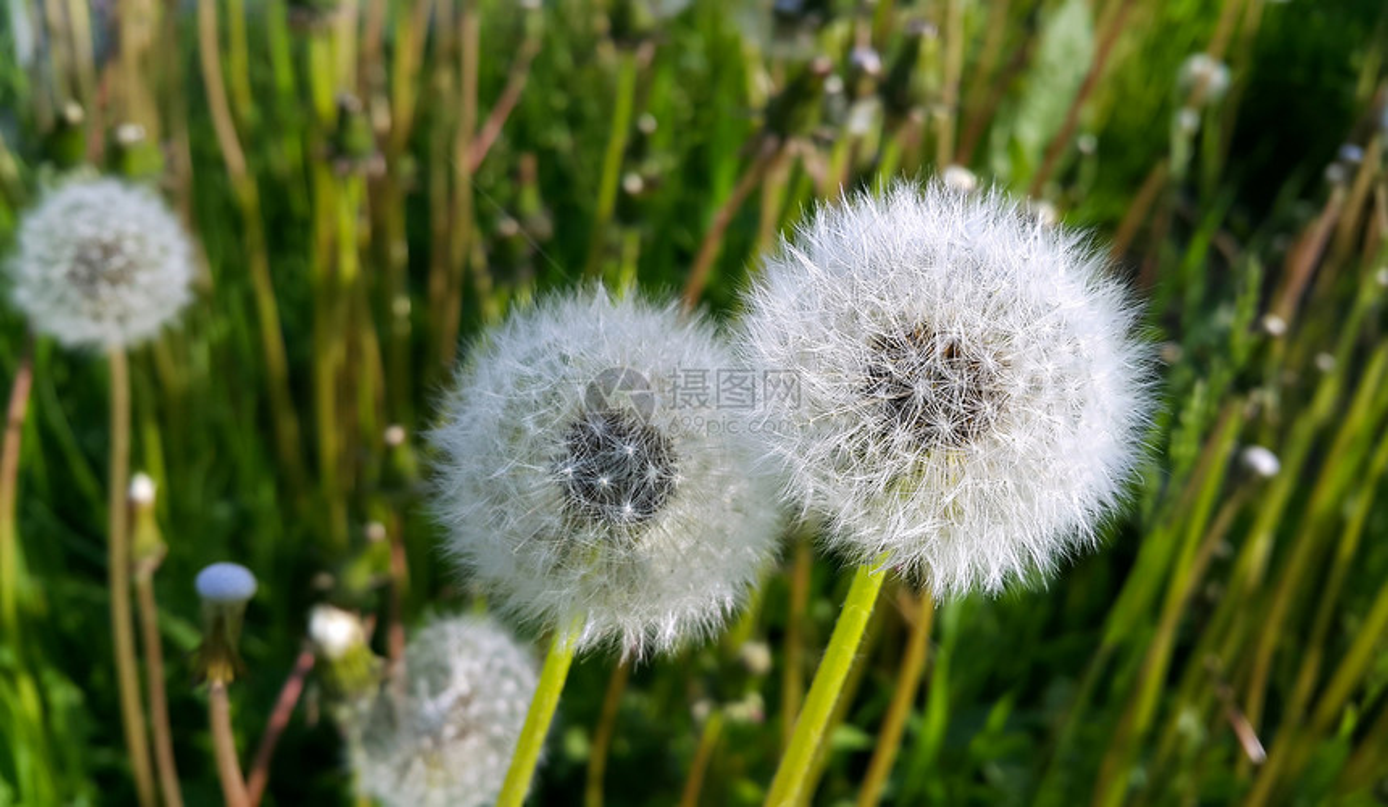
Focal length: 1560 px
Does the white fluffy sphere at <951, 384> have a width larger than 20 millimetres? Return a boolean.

true

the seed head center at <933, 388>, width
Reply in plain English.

About 14 millimetres across.

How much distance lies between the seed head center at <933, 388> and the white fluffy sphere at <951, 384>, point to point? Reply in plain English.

The distance is about 2 millimetres.

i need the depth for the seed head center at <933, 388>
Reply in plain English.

The seed head center at <933, 388> sits about 160 millimetres away.

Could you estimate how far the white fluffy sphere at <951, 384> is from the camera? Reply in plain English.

Estimated at 161 millimetres.

